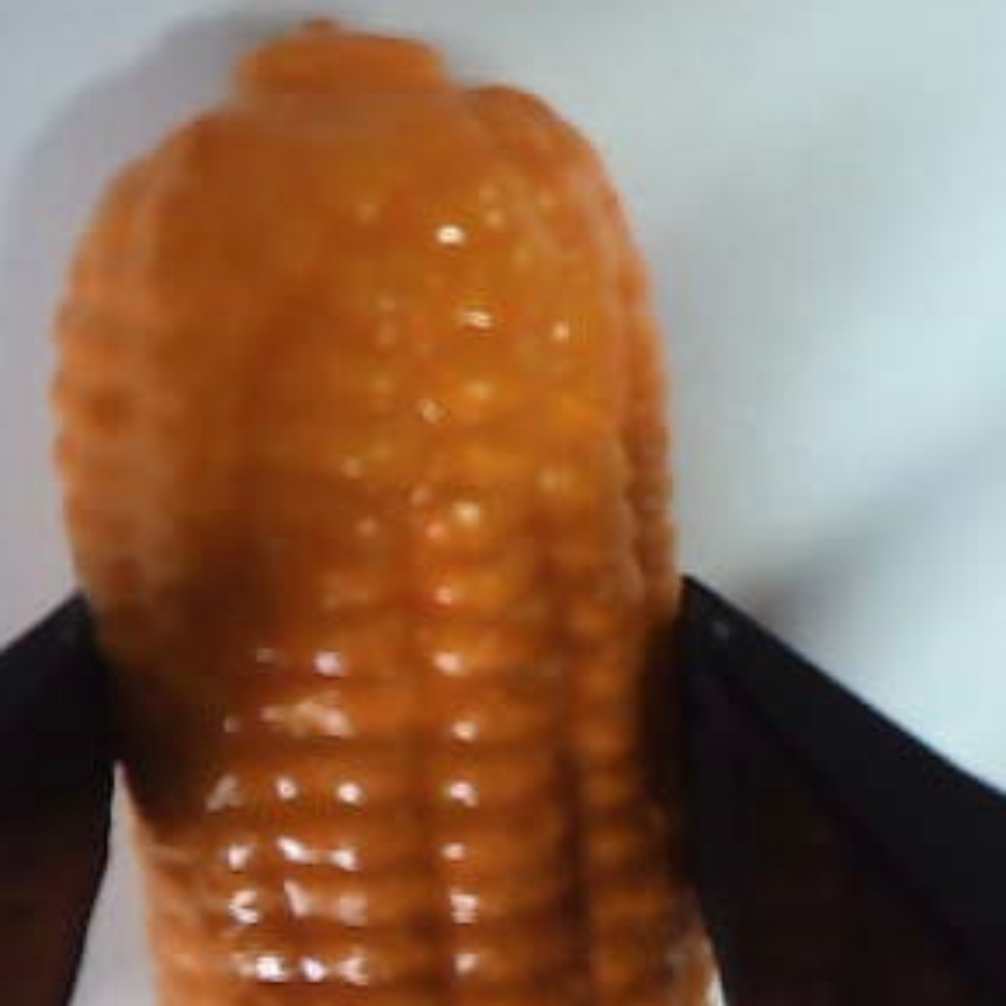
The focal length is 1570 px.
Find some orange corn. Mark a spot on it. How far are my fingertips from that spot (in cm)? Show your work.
Where the fingertips would meet: pixel (392, 635), depth ≈ 13.3 cm
Orange corn: pixel (362, 438), depth ≈ 10.8 cm
Ahead = object depth - fingertip depth = 10.8 - 13.3 = -2.5 cm
Right of the fingertips ≈ -0.2 cm
Down from the fingertips ≈ -1.9 cm
Distance = √(ahead² + right² + down²) = √((-2.5)² + (-0.2)² + (-1.9)²) = 3.1 cm
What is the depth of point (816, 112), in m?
0.156
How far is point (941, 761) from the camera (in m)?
0.098
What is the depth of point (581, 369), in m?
0.115
